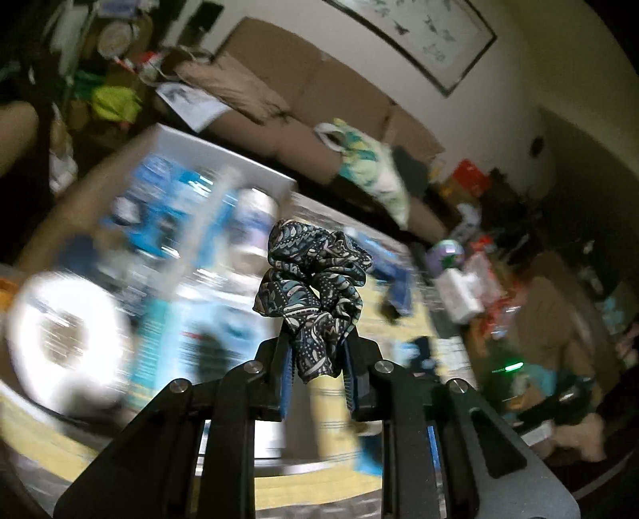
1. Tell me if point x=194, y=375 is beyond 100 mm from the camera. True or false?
True
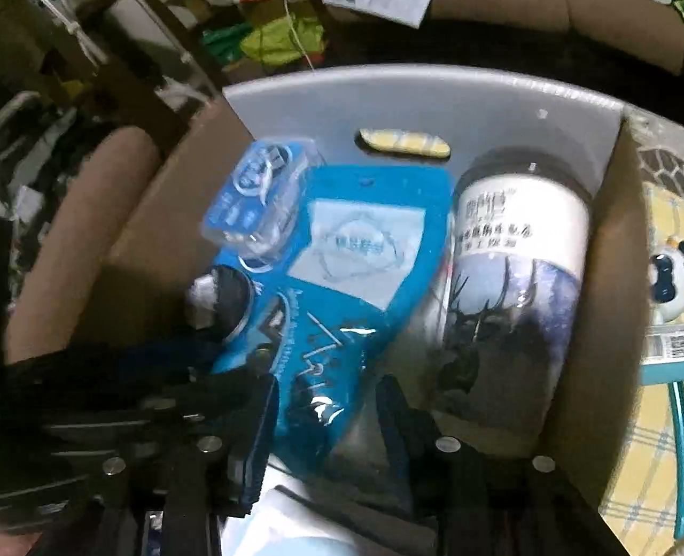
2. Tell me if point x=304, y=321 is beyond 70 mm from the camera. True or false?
True
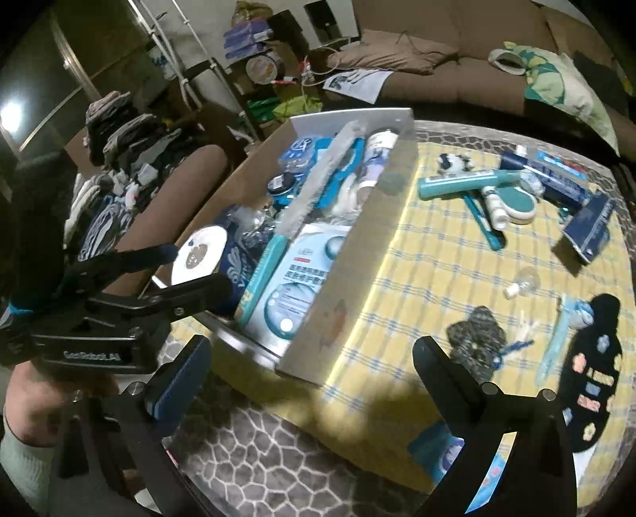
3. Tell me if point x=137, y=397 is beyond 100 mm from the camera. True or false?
False
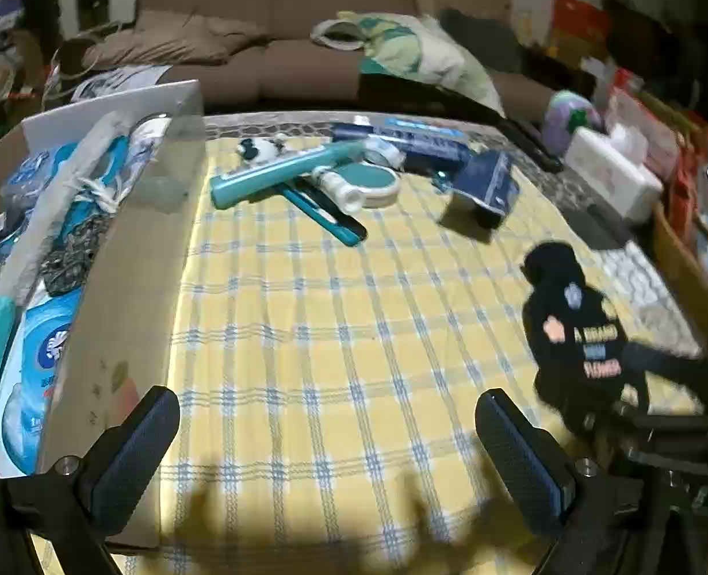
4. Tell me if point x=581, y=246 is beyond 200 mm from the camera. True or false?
True
